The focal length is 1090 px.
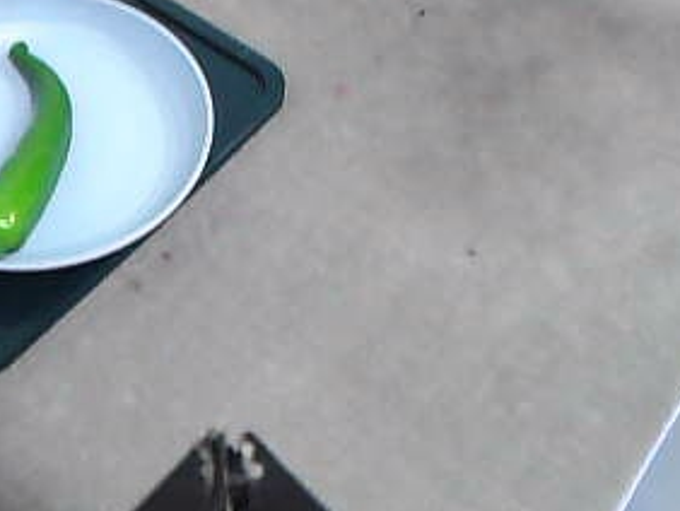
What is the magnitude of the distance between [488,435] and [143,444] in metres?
0.17

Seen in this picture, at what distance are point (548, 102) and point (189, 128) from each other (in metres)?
0.22

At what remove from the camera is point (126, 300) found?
564mm

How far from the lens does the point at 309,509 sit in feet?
0.36

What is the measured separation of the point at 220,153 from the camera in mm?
623

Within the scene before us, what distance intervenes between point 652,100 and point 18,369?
41.5 cm

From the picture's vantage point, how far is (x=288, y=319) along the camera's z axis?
570 mm

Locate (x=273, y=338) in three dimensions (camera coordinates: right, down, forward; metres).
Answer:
(-0.034, 0.043, 0.562)

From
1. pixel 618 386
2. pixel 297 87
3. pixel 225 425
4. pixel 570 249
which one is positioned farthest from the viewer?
pixel 297 87

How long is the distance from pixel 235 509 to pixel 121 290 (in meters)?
0.47

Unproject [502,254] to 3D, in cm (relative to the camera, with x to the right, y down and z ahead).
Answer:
(8.9, -0.1, 61.3)

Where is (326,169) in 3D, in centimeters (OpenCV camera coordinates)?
(-0.8, -4.9, 63.2)

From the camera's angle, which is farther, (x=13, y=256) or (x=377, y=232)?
(x=377, y=232)

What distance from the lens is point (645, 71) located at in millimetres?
709

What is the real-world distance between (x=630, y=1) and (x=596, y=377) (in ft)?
0.96

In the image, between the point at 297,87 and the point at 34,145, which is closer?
the point at 34,145

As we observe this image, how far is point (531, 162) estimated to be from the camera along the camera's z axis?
655mm

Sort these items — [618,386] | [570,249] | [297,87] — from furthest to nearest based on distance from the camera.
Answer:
1. [297,87]
2. [570,249]
3. [618,386]

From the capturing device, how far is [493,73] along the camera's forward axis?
0.69 metres

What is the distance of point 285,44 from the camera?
2.251 feet

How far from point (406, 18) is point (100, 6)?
0.643 feet

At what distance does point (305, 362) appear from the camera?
55.6 centimetres

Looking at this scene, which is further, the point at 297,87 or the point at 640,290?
the point at 297,87
